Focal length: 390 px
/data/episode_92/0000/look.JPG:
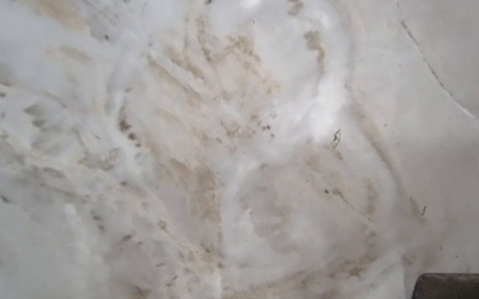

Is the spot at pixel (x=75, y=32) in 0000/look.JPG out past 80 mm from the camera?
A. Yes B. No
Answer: A
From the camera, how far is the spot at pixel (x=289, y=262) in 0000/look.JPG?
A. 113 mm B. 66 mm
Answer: A
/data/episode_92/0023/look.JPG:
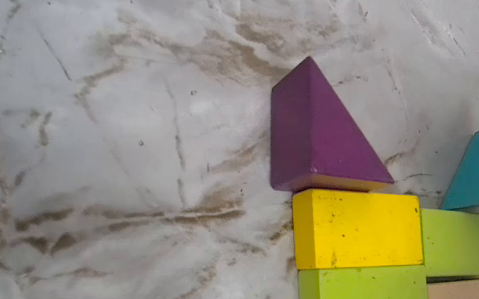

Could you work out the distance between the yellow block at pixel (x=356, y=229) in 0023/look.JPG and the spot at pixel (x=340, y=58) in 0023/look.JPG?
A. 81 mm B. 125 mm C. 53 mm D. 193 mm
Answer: A
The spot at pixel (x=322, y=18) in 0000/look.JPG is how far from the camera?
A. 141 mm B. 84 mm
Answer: A
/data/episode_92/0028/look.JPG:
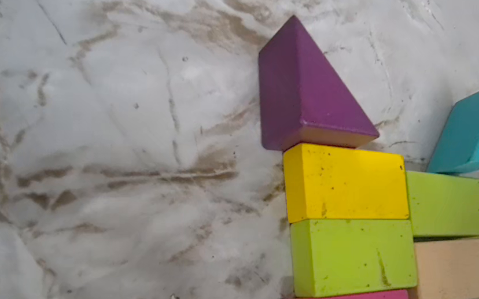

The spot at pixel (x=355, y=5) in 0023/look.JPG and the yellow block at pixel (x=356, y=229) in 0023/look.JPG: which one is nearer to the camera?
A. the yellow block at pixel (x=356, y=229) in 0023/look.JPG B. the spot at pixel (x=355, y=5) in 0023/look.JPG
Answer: A
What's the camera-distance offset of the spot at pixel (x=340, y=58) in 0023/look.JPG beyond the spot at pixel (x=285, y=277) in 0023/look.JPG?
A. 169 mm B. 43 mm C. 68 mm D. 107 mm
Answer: B
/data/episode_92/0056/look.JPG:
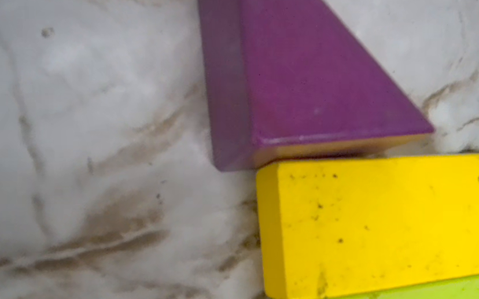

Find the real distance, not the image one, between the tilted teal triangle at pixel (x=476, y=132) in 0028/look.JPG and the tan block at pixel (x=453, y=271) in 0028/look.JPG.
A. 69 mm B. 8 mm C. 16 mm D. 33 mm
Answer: A
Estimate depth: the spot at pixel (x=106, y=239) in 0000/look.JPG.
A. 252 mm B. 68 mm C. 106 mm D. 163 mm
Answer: C
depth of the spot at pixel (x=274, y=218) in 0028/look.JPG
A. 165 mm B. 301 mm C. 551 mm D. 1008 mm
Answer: A
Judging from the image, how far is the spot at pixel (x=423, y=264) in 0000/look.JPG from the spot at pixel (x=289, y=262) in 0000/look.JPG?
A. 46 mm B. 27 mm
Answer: A
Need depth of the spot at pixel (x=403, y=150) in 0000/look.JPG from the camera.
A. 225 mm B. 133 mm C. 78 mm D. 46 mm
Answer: B
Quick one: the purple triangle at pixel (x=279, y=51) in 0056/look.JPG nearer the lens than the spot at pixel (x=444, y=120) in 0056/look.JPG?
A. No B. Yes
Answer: B
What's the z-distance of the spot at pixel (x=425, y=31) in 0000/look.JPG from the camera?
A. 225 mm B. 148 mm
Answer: B
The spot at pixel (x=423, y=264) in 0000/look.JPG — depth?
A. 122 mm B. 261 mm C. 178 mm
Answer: A
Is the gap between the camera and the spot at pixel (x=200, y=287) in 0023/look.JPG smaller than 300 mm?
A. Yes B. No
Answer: A
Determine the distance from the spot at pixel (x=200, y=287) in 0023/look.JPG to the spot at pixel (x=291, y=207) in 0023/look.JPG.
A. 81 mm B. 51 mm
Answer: B
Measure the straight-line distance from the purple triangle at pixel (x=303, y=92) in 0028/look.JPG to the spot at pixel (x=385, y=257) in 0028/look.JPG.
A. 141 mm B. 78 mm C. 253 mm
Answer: B
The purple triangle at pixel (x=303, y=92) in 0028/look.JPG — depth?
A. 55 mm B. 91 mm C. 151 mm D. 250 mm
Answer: C
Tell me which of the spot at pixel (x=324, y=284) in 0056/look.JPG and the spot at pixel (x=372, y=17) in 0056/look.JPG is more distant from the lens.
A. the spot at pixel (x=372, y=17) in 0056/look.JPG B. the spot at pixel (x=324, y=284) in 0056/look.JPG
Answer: A
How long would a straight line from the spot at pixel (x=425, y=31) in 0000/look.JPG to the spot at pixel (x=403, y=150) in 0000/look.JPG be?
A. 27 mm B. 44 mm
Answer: B
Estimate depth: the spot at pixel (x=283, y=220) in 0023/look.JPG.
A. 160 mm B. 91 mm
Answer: A
